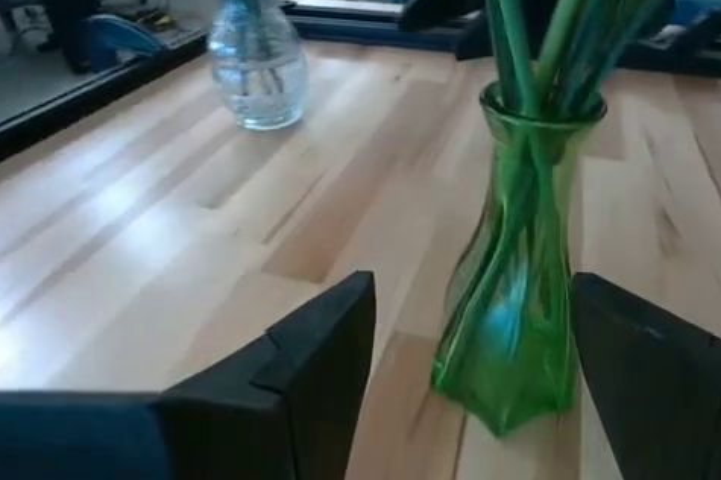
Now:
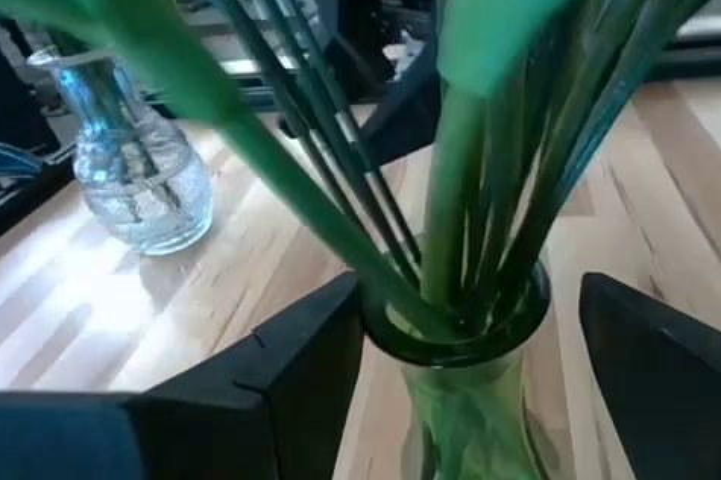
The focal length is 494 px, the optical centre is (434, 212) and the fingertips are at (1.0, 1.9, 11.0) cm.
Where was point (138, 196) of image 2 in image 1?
[250, 74]
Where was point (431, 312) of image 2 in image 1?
[534, 81]
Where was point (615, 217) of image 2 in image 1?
[642, 164]
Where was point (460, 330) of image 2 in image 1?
[545, 106]
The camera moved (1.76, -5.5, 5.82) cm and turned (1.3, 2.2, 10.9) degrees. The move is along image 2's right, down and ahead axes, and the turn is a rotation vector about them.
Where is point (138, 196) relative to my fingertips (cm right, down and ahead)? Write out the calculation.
In image 1: (250, 74)
Lens distortion: small
Without the rotation = (250, 74) rotated by (-1.3, -2.2, -10.9) degrees = (207, 123)
Parallax in y = 123 - 196 = -73 px
Pixels from centre = 123 - 212 = -89 px
Depth = (focal length · move down - pixels from centre · move ahead) / parallax = (494 · (-5.5) - (-89) · 5.82) / (-73) = (-2717 - (-517.98)) / (-73) = -2199.02 / (-73) = 30.1 cm
Right of the camera ≈ -18.2 cm
Down from the camera ≈ -1.0 cm
From the fingertips = (right, down, depth) - fingertips = (-18.2, -1.0, 30.1) - (1.0, 1.9, 11.0) = (-19.2, -2.9, 19.1) cm
Between the fingers? no
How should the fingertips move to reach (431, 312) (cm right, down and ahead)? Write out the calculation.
In image 1: (534, 81)
Lens distortion: small
Without the rotation = (534, 81) rotated by (-1.3, -2.2, -10.9) degrees = (489, 79)
Parallax in y = 79 - 312 = -233 px
Pixels from centre = 79 - 212 = -133 px
Depth = (focal length · move down - pixels from centre · move ahead) / parallax = (494 · (-5.5) - (-133) · 5.82) / (-233) = (-2717 - (-774.06)) / (-233) = -1942.94 / (-233) = 8.3 cm
Right of the camera = (x - centre x) · depth / focal length = (431 - 434) · 8.3 / 494 = -0.1 cm
Down from the camera = (y - centre y) · depth / focal length = (312 - 212) · 8.3 / 494 = 1.7 cm
From the fingertips = (right, down, depth) - fingertips = (-0.1, 1.7, 8.3) - (1.0, 1.9, 11.0) = (-1.1, -0.2, -2.7) cm
Between the fingers? maybe
